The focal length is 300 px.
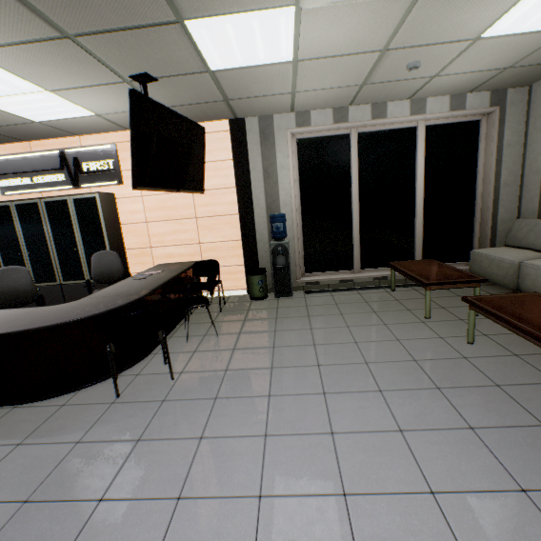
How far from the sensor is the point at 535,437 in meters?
2.05

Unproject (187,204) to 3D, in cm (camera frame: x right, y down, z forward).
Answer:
(-162, -128, 594)

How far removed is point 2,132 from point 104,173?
157 cm

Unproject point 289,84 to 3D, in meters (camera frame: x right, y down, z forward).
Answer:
(0.25, -2.53, 4.20)

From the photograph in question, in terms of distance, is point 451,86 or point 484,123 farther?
point 484,123

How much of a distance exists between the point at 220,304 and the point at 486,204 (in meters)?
5.19

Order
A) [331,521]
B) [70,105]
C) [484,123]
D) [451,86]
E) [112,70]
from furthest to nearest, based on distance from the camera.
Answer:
[484,123] > [451,86] > [70,105] > [112,70] > [331,521]

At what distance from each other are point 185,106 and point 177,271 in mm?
2559

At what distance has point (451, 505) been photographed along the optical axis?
1650mm

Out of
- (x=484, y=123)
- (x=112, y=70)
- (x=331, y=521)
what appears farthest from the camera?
(x=484, y=123)

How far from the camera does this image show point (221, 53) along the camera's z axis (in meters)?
3.24

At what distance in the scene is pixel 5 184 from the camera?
234 inches

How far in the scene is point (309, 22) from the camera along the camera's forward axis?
283cm

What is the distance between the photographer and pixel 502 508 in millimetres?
1613

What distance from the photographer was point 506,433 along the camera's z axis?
6.91ft

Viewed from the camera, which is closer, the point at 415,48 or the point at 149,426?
the point at 149,426

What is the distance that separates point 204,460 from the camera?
6.90 feet

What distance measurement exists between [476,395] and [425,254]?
4.03 m

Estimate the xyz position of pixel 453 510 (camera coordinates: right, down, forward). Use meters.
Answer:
(0.99, 1.30, 1.62)

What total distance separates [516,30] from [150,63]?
12.8 feet

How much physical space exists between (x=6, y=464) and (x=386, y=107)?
6679 millimetres

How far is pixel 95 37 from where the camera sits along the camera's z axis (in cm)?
277

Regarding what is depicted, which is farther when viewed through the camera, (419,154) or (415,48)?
(419,154)
